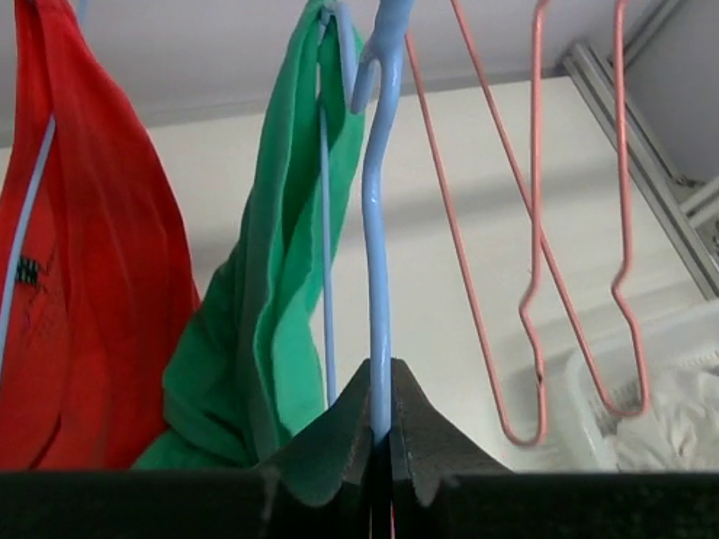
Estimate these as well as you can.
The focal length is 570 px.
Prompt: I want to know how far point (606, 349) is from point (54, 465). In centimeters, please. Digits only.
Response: 47.2

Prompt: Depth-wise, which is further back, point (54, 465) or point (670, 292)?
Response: point (670, 292)

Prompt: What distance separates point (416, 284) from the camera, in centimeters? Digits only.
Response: 65.1

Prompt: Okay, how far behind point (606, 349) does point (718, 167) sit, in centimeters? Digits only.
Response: 25.8

